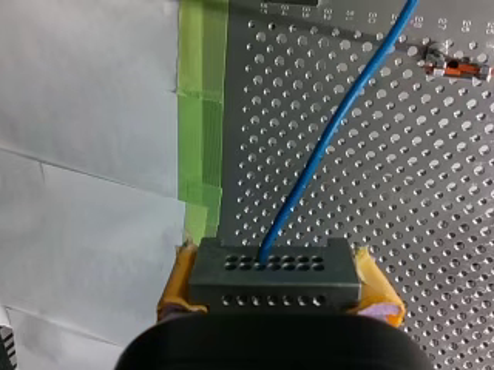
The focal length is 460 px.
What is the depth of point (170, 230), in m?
0.545
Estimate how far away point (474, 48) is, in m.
0.407
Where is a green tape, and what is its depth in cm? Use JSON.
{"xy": [204, 204], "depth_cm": 52.1}
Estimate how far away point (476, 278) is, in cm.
47.9
